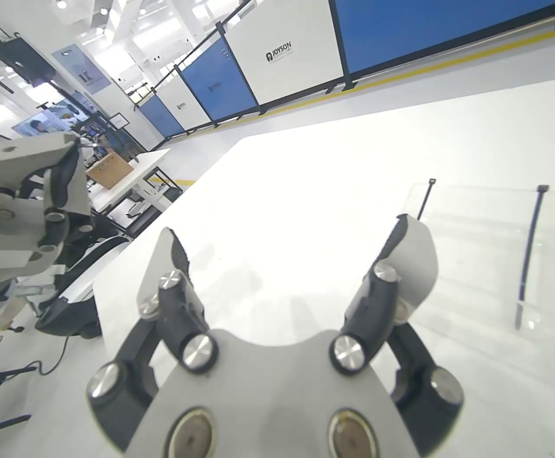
Q1. Report the depth value at the spot at pixel [428, 363]. Answer in inches.
A1. 2.7 in.

Q2. How far into the scene is the spot at pixel [76, 392], counting from the camera? Answer in inches.
A2. 44.6 in.

Q3. whats closer to the camera the spot at pixel [184, 75] or the spot at pixel [146, 328]
A3. The spot at pixel [146, 328].

Q4. Compare the depth of the spot at pixel [166, 298] and the spot at pixel [458, 54]. Which is farther?
A4. The spot at pixel [458, 54].

Q5. What distance is the spot at pixel [226, 42] from the camera at? Answer in inches.
A5. 99.7 in.

